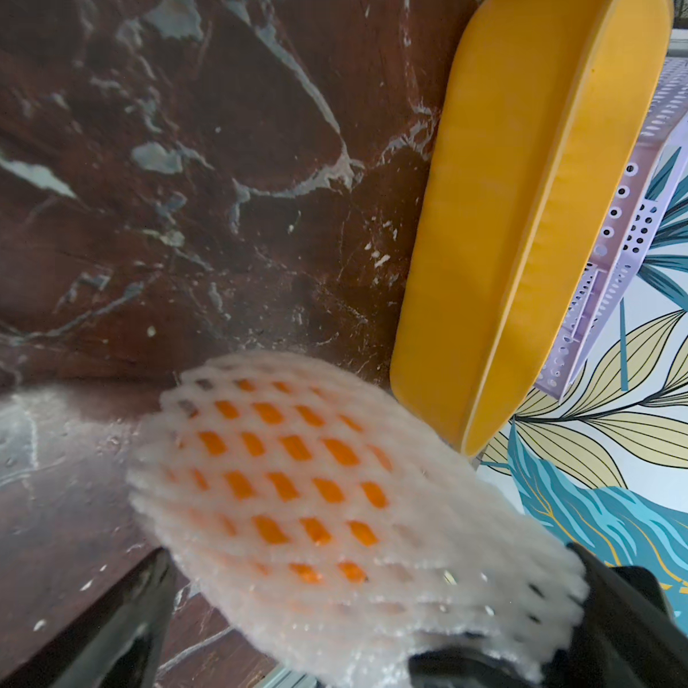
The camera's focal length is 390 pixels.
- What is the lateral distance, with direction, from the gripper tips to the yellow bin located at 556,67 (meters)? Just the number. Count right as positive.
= 0.072
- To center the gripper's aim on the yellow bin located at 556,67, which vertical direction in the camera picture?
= up
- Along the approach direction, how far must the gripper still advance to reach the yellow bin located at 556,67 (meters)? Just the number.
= 0.111
